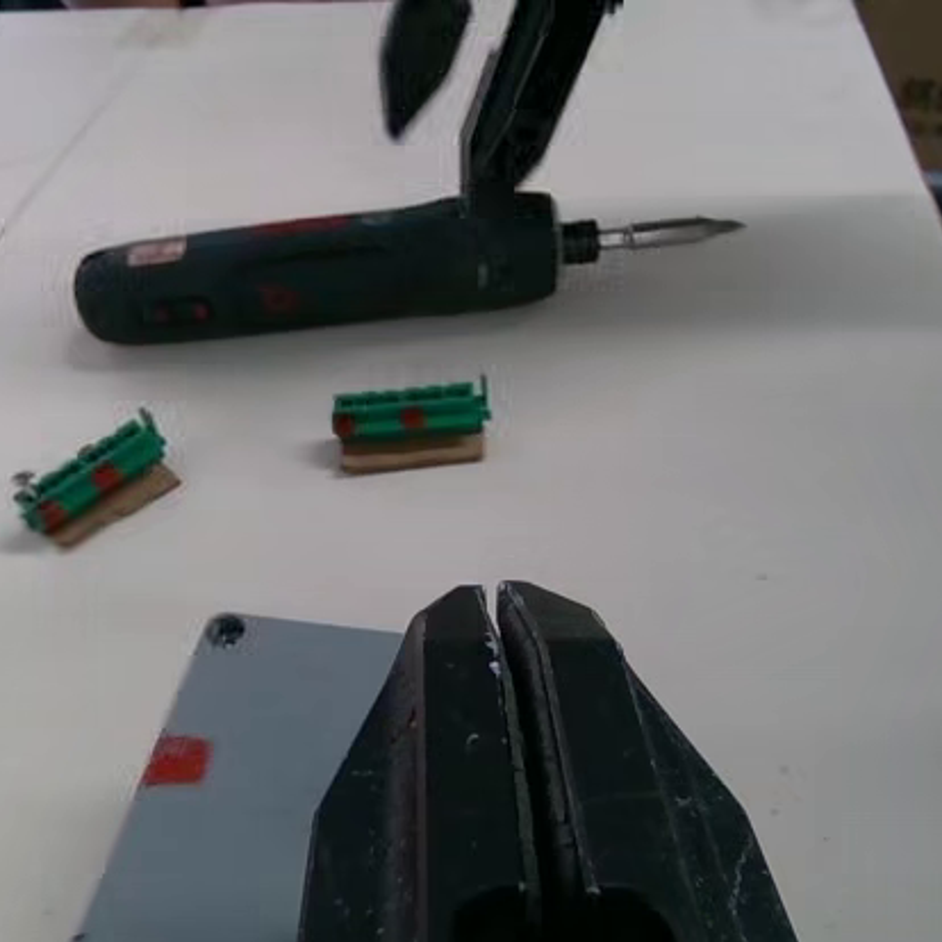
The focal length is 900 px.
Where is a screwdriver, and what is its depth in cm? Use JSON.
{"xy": [453, 255], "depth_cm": 29.9}
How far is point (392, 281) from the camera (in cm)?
30.4
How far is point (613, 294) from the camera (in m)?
0.32
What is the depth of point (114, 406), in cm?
30.5
